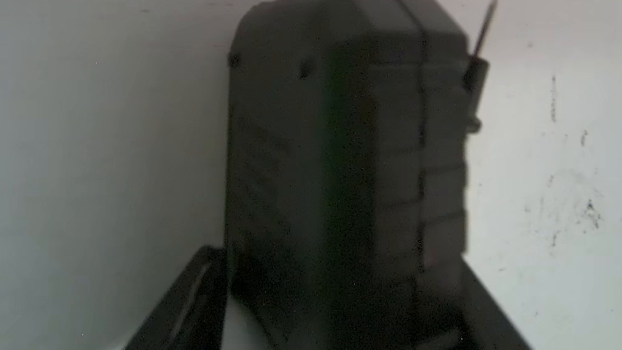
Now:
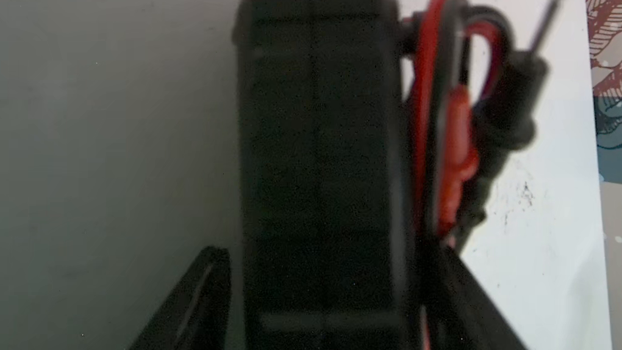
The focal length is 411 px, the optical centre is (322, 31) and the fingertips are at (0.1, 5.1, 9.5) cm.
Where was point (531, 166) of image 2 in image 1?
[600, 181]
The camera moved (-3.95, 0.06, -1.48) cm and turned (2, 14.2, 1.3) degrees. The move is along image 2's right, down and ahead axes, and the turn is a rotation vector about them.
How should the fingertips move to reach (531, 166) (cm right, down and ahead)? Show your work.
In image 1: (600, 181)
Lens distortion: small
Without the rotation = (600, 181) rotated by (-2, -14.2, -1.3) degrees = (476, 174)
Shift in x = 476 − 531 = -55 px
Pixels from centre = 476 − 322 = 154 px
Depth = (focal length × move right − pixels from centre × move ahead) / shift = (411 × (-3.95) − 154 × (-1.48)) / (-55) = (-1623.45 − (-227.92)) / (-55) = -1395.53 / (-55) = 25.4 cm
Right of the camera ≈ 12.9 cm
Down from the camera ≈ 7.7 cm
Offset = (right, down, depth) − fingertips = (12.9, 7.7, 25.4) − (0.1, 5.1, 9.5) = (12.8, 2.6, 15.9) cm
Between the fingers? no
